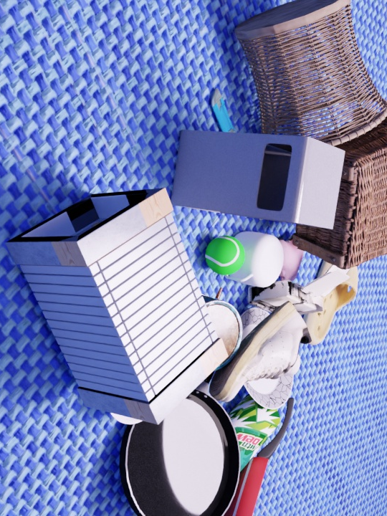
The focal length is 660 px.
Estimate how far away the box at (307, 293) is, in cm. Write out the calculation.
Edge pixels: (251, 304), (350, 276)
Actual size across the view ≈ 19.0 cm
Size in pixels = √((350 - 251)² + (304 - 276)²) = 103 px
Depth = focal length × actual size / size in pixels = 660 × 19.0 / 103 = 121.7 cm
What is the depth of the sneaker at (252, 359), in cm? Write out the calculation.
Edge pixels: (277, 307), (232, 399)
Actual size across the view ≈ 17.4 cm
Size in pixels = √((277 - 232)² + (399 - 307)²) = 102 px
Depth = focal length × actual size / size in pixels = 660 × 17.4 / 102 = 112.6 cm
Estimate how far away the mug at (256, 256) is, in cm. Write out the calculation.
Edge pixels: (261, 232), (252, 286)
Actual size across the view ≈ 9.6 cm
Size in pixels = √((261 - 252)² + (286 - 232)²) = 55 px
Depth = focal length × actual size / size in pixels = 660 × 9.6 / 55 = 115.2 cm
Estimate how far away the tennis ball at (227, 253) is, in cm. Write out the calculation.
Edge pixels: (204, 255), (245, 255)
Actual size across the view ≈ 6.6 cm
Size in pixels = 245 - 204 = 41 px
Depth = focal length × actual size / size in pixels = 660 × 6.6 / 41 = 106.2 cm
